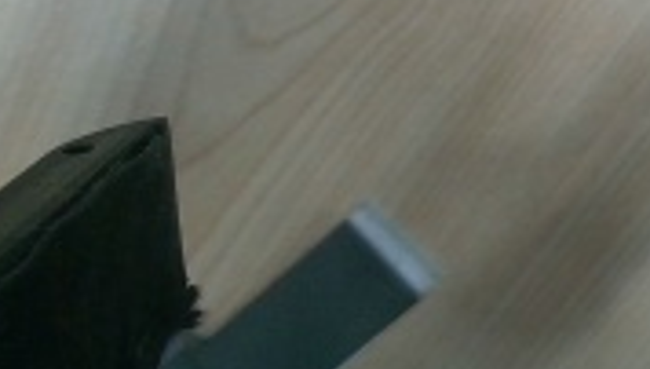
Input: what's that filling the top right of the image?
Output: Light wood-grain surface
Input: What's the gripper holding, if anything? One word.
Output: Nothing
Input: Estimate the camera's range to the point near [312, 305]. I need it in centimetres.
Output: 15.3 cm.
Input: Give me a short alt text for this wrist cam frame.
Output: Dark gripper parts over a wood-grain surface
